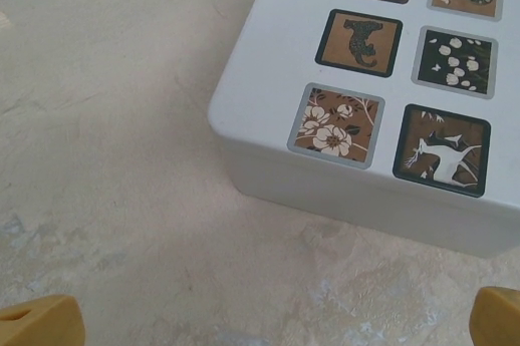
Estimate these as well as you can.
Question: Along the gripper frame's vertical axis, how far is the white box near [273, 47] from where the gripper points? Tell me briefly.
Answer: Go 3.7 centimeters up.

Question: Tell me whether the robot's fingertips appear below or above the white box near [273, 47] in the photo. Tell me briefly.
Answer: The robot's fingertips appear below the white box near [273, 47] in the photo.

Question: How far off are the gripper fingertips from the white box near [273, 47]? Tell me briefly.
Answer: The white box near [273, 47] is 14.8 centimeters away.

